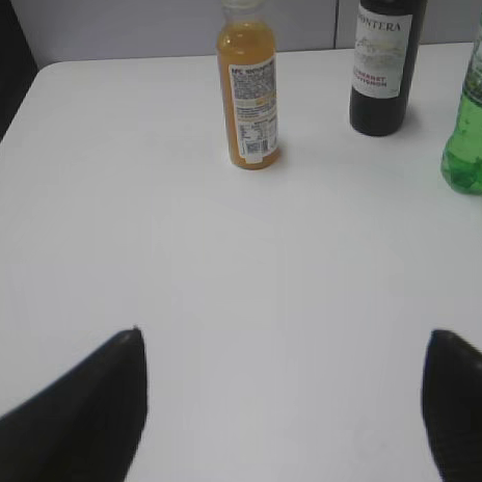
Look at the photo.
How far do I need to slide sideways to line up with the orange-juice bottle?
=> left 2.8cm
What is the projected distance from the fingertips to the orange-juice bottle along the approach direction?
=> about 36.7cm
According to the camera on the gripper, do we move up or down to point at the orange-juice bottle?
=> up
